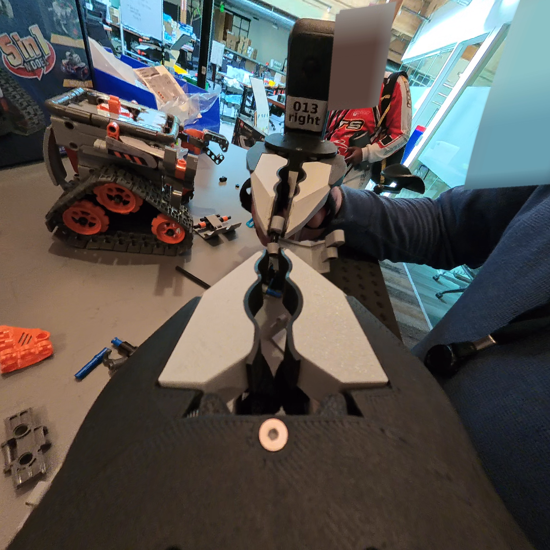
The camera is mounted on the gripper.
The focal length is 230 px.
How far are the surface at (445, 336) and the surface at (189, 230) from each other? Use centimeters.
Approximately 30.1 centimeters.
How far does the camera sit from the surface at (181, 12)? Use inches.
178.0 inches.
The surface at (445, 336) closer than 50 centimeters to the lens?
Yep
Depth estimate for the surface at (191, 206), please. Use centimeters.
Maybe 35.3 centimeters.
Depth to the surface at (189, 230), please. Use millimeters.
It's roughly 251 millimeters from the lens.
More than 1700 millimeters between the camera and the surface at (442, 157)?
Yep
